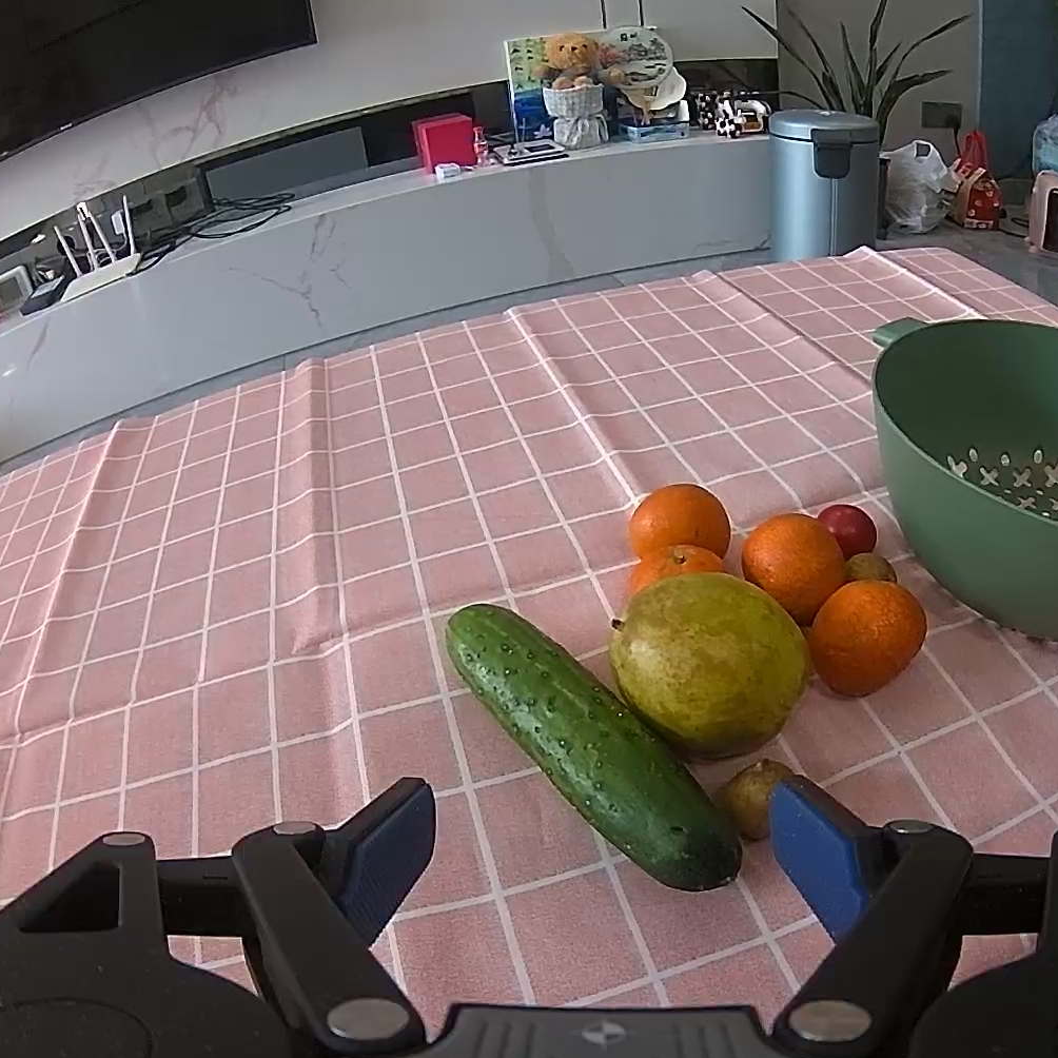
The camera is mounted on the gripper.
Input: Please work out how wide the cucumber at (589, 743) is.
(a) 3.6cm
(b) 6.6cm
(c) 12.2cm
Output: (a) 3.6cm
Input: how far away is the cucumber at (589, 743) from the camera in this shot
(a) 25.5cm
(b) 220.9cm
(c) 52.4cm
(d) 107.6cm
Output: (a) 25.5cm
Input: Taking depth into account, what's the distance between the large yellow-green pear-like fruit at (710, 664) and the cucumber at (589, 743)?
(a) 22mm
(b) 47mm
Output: (b) 47mm
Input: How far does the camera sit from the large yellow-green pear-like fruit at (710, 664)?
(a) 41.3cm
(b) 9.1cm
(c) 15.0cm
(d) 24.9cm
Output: (d) 24.9cm
